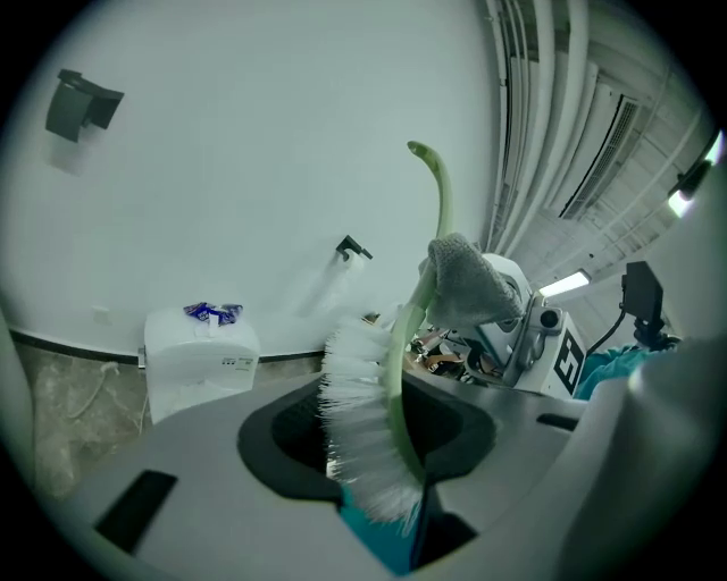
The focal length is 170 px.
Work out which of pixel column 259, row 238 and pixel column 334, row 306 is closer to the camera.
pixel column 259, row 238
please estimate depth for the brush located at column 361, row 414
about 0.072 metres
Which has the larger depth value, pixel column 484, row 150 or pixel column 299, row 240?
pixel column 484, row 150
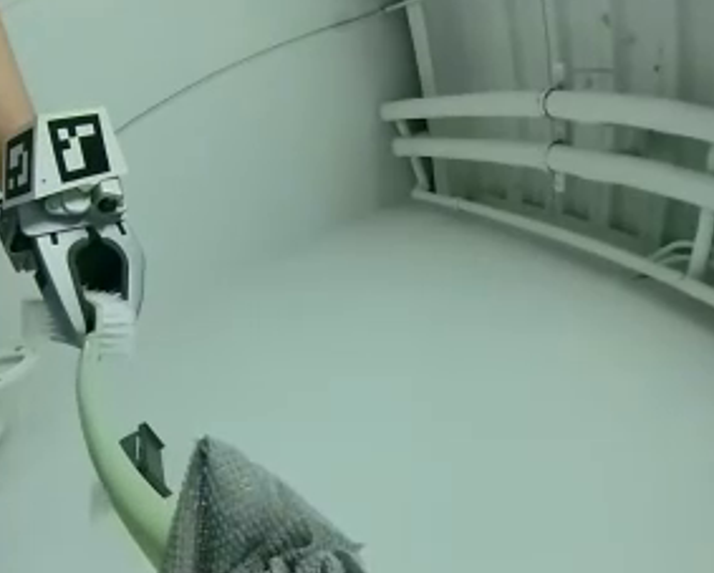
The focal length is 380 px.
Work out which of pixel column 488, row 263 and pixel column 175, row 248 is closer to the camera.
pixel column 488, row 263
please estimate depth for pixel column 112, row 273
about 0.337 metres
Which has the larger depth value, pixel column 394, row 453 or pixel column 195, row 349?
pixel column 195, row 349
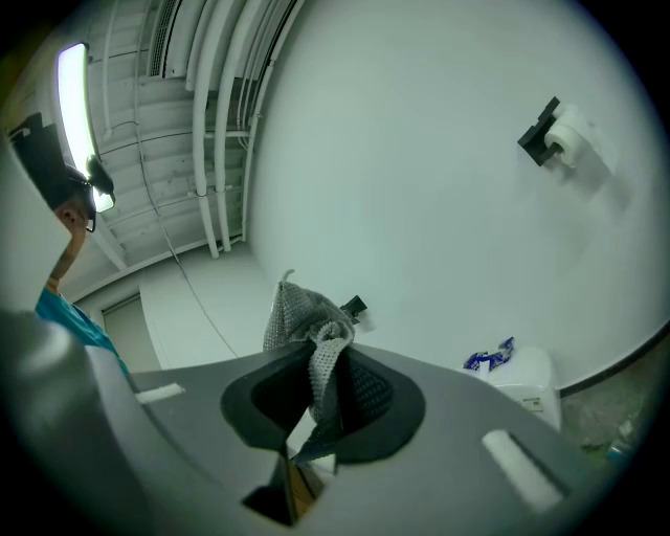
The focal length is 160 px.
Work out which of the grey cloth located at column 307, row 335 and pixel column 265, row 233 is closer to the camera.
the grey cloth located at column 307, row 335
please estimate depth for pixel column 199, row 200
about 1.109 metres
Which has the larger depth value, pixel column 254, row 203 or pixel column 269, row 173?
pixel column 254, row 203
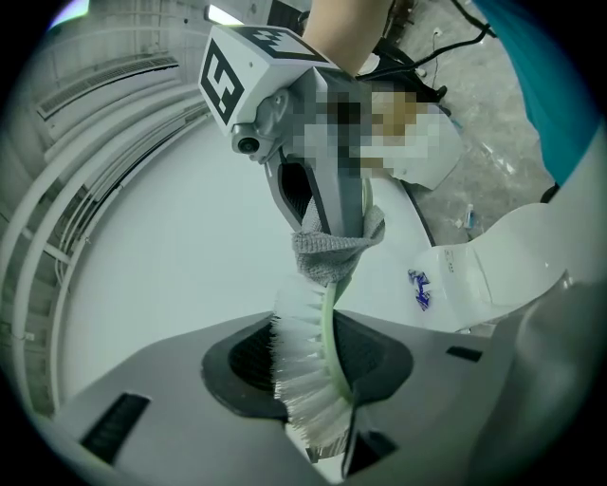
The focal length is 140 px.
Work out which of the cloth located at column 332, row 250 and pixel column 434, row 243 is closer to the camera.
the cloth located at column 332, row 250
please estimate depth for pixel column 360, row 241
about 0.086 metres
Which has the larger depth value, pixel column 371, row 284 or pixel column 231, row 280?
pixel column 371, row 284
